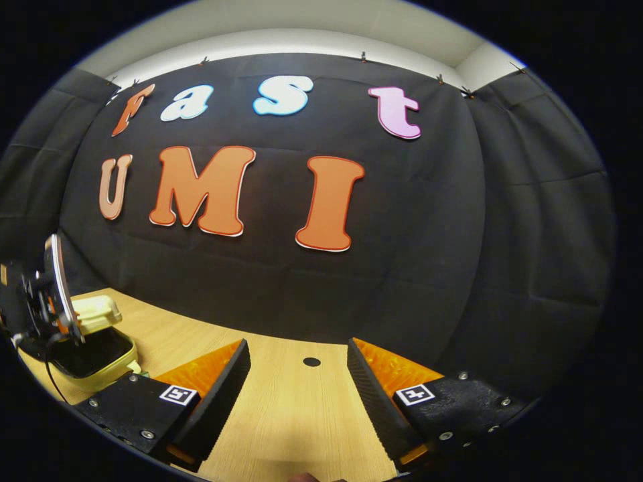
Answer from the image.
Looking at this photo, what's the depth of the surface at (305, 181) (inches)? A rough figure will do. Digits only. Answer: 23
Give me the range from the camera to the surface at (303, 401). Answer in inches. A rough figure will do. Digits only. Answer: 14
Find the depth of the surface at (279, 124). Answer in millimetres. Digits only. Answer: 563
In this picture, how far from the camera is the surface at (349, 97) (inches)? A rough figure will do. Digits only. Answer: 22
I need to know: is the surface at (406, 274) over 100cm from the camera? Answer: no
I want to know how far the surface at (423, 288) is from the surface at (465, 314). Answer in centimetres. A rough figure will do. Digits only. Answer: 21
